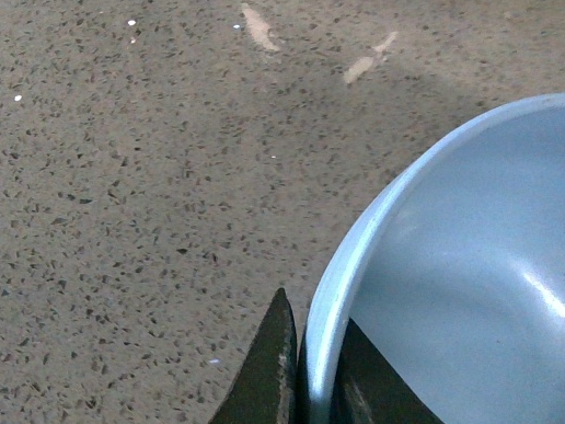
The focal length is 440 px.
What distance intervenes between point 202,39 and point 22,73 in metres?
0.073

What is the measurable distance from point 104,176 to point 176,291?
0.051 m

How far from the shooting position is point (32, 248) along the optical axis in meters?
0.147

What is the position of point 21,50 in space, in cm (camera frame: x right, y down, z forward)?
(-10.6, -6.6, 17.1)

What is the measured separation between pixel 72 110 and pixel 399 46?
0.456ft

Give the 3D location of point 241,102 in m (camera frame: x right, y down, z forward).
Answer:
(-0.017, -0.044, 0.175)

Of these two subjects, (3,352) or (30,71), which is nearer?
(3,352)

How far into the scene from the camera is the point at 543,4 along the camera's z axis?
0.692 feet

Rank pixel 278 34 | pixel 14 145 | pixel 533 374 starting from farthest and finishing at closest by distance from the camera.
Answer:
pixel 278 34, pixel 14 145, pixel 533 374

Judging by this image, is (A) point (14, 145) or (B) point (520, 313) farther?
(A) point (14, 145)

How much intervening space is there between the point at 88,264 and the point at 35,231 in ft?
0.075

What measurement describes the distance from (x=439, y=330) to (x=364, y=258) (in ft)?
0.221

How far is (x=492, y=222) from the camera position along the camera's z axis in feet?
0.418

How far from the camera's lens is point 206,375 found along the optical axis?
141 millimetres

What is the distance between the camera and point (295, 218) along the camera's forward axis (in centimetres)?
16.2

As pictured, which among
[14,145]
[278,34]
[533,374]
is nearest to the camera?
[533,374]

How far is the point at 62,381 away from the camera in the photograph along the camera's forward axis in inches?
5.33

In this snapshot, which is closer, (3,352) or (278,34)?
(3,352)

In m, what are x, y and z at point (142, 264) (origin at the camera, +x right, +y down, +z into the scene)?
(-0.049, 0.018, 0.150)

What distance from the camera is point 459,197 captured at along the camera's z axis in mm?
121

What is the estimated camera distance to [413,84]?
0.615 feet

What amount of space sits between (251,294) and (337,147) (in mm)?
67

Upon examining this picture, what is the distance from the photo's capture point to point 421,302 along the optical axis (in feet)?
0.411
